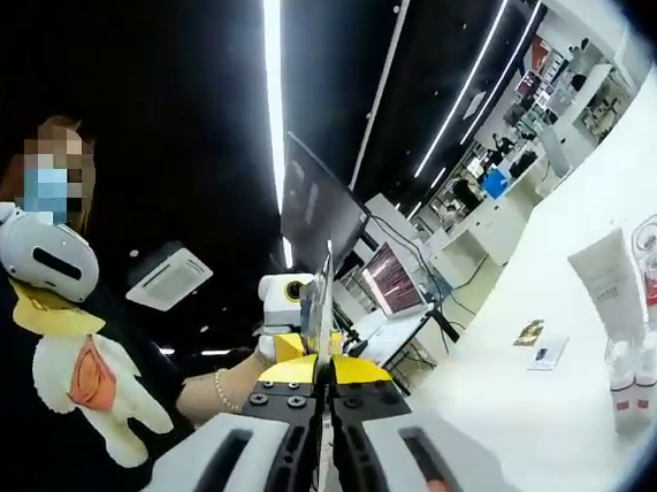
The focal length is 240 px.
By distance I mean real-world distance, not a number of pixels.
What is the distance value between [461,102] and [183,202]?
5.457 m

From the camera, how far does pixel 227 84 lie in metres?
1.525

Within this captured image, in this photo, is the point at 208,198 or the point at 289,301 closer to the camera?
the point at 289,301

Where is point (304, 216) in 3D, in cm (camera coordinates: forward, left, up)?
(89.8, 9.0, 10.9)

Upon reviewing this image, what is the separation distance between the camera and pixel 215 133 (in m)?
1.832

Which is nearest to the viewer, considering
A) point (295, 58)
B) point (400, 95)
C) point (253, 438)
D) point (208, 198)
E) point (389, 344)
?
point (253, 438)

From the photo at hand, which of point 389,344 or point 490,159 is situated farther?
point 490,159

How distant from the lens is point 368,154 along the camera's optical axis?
3.823m

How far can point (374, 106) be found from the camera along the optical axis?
278.5cm

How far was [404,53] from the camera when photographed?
2286 millimetres

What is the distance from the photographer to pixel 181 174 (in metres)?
1.890

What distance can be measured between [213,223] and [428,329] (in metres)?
2.630

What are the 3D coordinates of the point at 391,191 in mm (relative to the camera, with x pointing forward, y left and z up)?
(5493, -1485, 1286)

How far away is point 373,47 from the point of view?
6.549ft

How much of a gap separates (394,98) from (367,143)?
851 mm

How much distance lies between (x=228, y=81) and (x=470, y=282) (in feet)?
12.939

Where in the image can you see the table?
(535,432)

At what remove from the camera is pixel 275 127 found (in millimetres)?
1848
